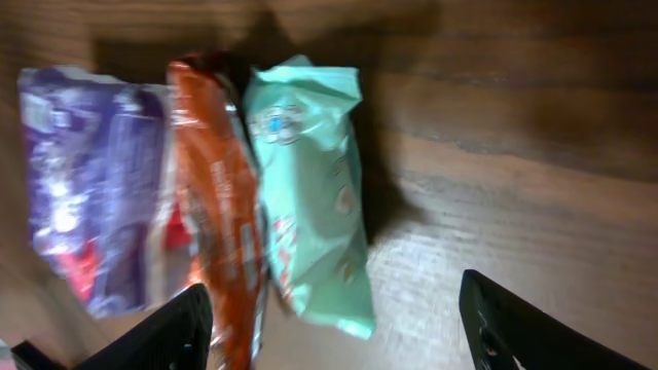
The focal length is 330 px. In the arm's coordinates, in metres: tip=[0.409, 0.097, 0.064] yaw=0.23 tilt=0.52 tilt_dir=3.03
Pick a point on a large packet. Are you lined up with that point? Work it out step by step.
Large packet: pixel (218, 179)
Spot straight below the gripper: (395, 227)
Offset right in the image ~ -0.068 m
Offset up in the image ~ 0.023 m
Image right, in the arm's axes = (cos(yaw), sin(yaw)) = (cos(0.23), sin(0.23)) = (0.974, 0.228)
Image up, in the arm's axes = (-sin(yaw), cos(yaw)) = (-0.228, 0.974)
Move = offset right * image right + offset up * image up = -0.068 * (0.974, 0.228) + 0.023 * (-0.228, 0.974) = (-0.071, 0.007) m
New position = tip + move = (0.409, 0.097) + (-0.071, 0.007) = (0.338, 0.104) m
Length of the move = sqrt((-0.071)**2 + 0.007**2) = 0.071 m
Lined up (within 0.02 m)? 0.071 >= 0.02, so no
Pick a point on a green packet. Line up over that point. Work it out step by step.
Green packet: pixel (302, 97)
Spot straight below the gripper: (395, 227)
Offset right in the image ~ -0.026 m
Offset up in the image ~ 0.057 m
Image right, in the arm's axes = (cos(yaw), sin(yaw)) = (cos(0.23), sin(0.23)) = (0.974, 0.228)
Image up, in the arm's axes = (-sin(yaw), cos(yaw)) = (-0.228, 0.974)
Move = offset right * image right + offset up * image up = -0.026 * (0.974, 0.228) + 0.057 * (-0.228, 0.974) = (-0.038, 0.050) m
New position = tip + move = (0.409, 0.097) + (-0.038, 0.050) = (0.371, 0.147) m
Length of the move = sqrt((-0.038)**2 + 0.050**2) = 0.063 m
Already lined up (within 0.02 m)? 0.063 >= 0.02, so no
